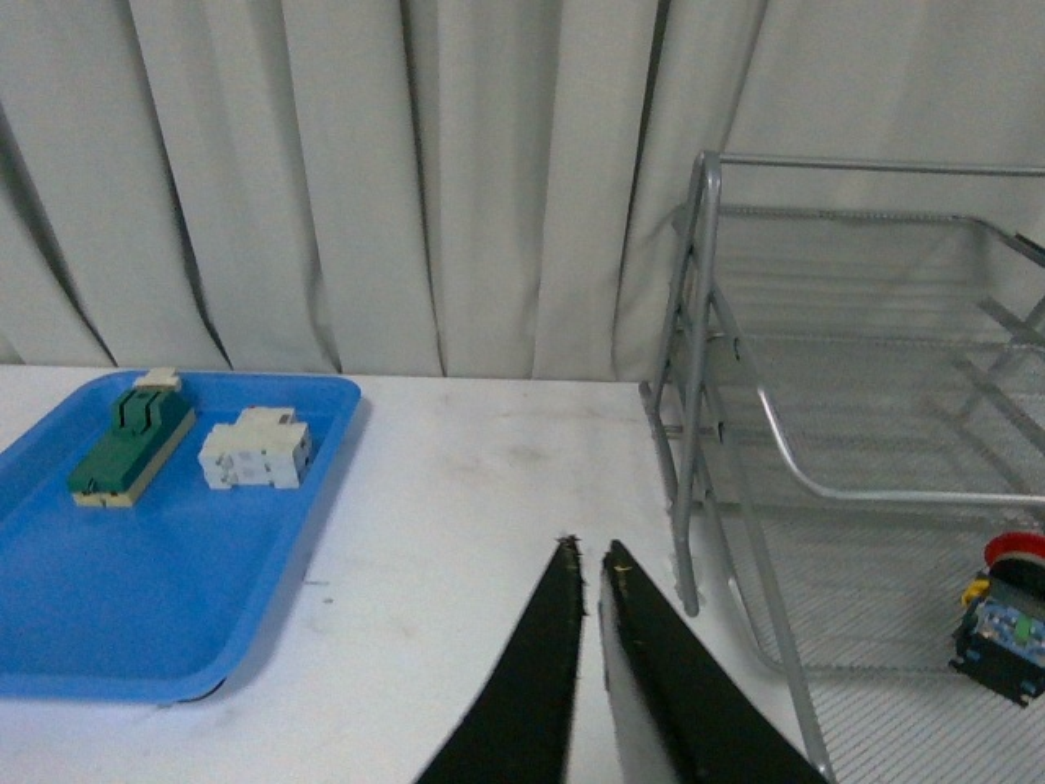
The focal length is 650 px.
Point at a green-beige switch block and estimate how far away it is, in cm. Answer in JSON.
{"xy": [129, 443], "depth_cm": 53.0}
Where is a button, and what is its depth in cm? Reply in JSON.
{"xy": [1004, 614], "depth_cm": 28.6}
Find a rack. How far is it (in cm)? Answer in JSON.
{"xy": [701, 376], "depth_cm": 43.5}
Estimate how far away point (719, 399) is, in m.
0.41
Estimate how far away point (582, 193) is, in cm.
54.6
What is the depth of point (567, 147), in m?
0.52
